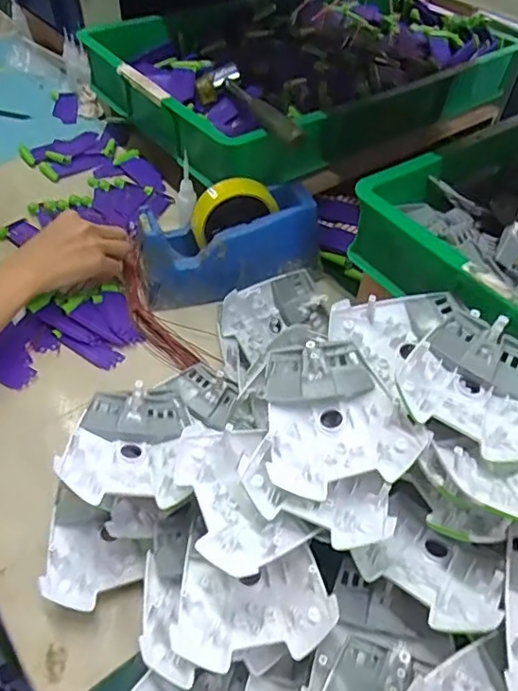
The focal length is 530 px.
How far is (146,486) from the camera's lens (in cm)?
37.2

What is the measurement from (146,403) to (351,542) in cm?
20.1

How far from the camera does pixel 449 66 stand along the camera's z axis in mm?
721

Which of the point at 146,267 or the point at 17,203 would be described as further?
the point at 17,203

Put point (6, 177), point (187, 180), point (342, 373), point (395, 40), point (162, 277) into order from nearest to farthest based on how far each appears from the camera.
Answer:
point (342, 373)
point (162, 277)
point (187, 180)
point (6, 177)
point (395, 40)

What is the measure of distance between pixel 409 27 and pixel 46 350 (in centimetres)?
71.7

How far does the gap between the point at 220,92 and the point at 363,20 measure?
0.324m

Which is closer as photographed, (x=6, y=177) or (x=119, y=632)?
(x=119, y=632)

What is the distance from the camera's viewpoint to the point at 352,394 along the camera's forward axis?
1.240 ft

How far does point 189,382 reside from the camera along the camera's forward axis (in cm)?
50.1

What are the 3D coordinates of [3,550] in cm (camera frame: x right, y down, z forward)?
(-19.7, 15.7, 40.6)

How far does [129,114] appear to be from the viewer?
0.701 m

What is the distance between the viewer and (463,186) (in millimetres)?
516

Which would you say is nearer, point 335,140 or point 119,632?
point 119,632

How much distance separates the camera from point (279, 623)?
0.335 m

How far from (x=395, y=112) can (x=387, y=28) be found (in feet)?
0.732

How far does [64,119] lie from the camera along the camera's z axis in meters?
0.813

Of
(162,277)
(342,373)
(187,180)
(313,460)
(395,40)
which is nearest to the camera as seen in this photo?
(313,460)

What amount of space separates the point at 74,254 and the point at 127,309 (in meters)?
0.083

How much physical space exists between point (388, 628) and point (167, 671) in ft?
0.483

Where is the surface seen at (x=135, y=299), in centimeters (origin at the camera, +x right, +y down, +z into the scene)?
(-13.6, -5.1, 58.3)

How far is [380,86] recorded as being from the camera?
0.691 metres

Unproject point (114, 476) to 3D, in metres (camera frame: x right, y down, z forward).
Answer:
(-0.102, 0.093, 0.374)
